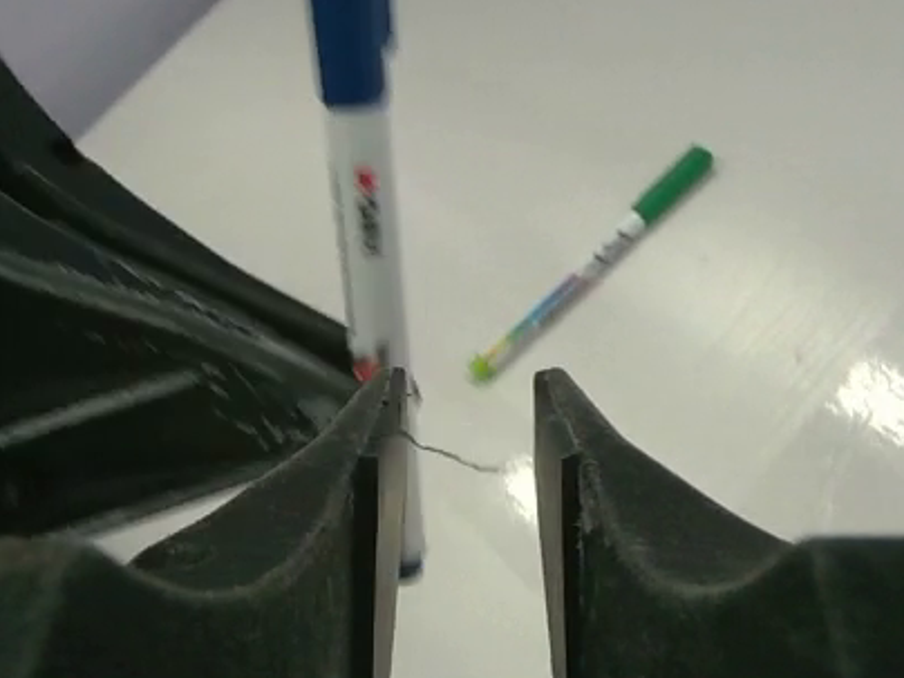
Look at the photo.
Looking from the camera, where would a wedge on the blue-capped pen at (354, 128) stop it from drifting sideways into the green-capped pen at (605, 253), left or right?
Right
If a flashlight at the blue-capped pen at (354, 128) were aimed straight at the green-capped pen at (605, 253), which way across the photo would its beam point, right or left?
Right
